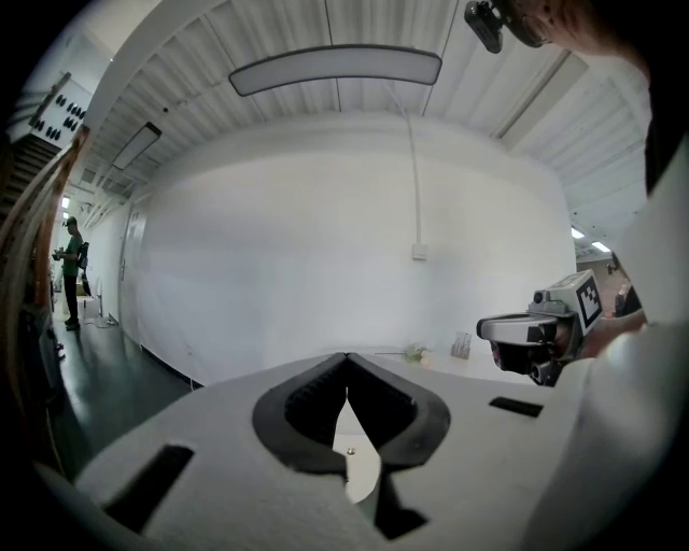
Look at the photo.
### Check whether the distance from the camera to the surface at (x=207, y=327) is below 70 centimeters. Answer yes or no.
No.

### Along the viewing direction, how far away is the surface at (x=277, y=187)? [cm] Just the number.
104.6

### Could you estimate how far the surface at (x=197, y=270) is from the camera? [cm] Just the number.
106.8

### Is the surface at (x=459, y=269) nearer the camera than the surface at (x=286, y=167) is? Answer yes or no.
Yes.

